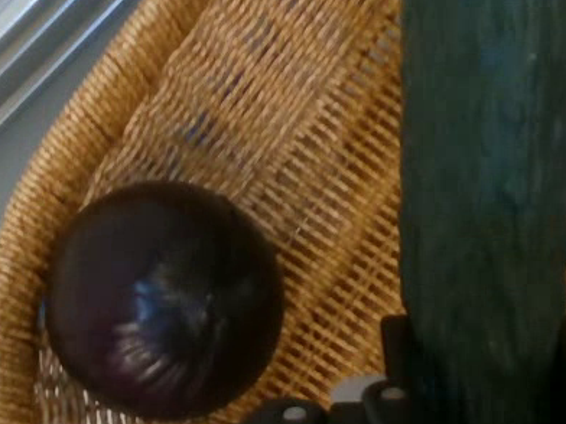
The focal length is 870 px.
nearer item, pixel (168,290) vs the cucumber @ (488,157) ... cucumber @ (488,157)
the dark purple round onion @ (163,299) distance to camera (inches) ... 10.4
pixel (347,117) distance from viewpoint (inches) ... 13.8
pixel (51,136) vs pixel (488,240) depth delta (inches) ... 5.4
lens-to-pixel (503,78) distance (inches) ... 5.6
pixel (321,330) distance from lens (inches) ... 13.3
camera range to pixel (201,182) (inches) ... 12.9
